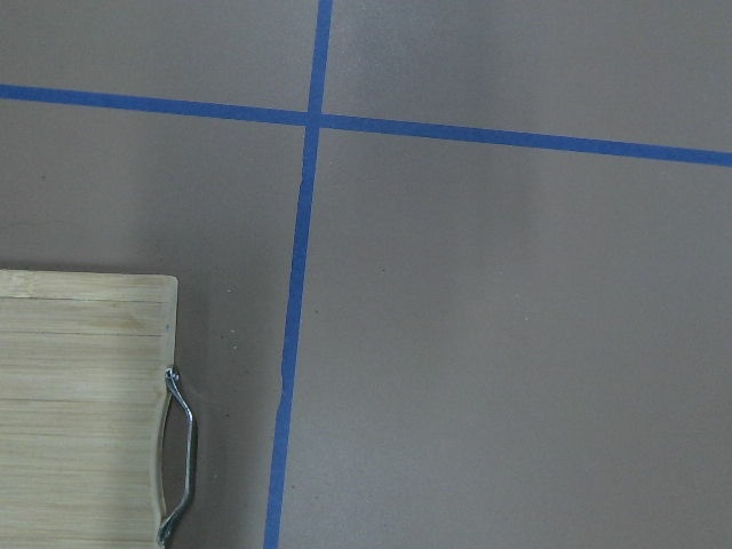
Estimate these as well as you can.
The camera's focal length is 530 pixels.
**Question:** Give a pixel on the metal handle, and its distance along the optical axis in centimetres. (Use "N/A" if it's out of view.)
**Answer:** x=191, y=459, 37.1 centimeters

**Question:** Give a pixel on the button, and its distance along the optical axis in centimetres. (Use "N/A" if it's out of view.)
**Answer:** N/A

